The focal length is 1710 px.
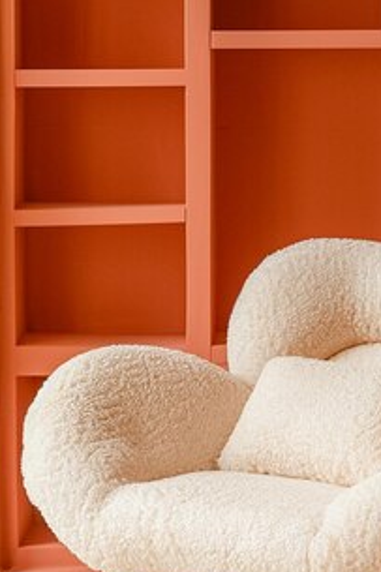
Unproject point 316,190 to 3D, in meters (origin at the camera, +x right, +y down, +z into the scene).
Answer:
(0.30, -0.23, 4.11)

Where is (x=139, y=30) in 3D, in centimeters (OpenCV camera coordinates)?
(-12, -61, 408)

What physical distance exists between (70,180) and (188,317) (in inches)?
19.4

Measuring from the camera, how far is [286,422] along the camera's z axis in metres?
3.31

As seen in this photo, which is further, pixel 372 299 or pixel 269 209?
pixel 269 209

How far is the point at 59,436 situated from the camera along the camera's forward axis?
3.15 metres

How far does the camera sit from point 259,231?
162 inches

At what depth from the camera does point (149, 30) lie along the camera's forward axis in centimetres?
407

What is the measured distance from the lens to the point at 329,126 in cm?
410

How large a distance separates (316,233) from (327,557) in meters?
1.39

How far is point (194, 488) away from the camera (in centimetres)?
310

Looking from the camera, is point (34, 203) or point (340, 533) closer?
point (340, 533)

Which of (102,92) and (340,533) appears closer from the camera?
(340,533)

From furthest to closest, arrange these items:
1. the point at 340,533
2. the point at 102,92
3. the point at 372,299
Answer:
the point at 102,92 > the point at 372,299 > the point at 340,533

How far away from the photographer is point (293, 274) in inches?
138

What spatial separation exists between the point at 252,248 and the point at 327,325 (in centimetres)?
68

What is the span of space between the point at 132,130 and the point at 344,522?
150cm

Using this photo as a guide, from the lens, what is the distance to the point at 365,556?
2850 mm

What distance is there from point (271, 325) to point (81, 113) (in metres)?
0.90

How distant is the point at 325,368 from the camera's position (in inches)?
132

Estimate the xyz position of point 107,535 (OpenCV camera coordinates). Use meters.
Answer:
(-0.15, 0.44, 3.06)

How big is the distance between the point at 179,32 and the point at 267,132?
318 mm

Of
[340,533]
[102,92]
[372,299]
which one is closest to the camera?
[340,533]
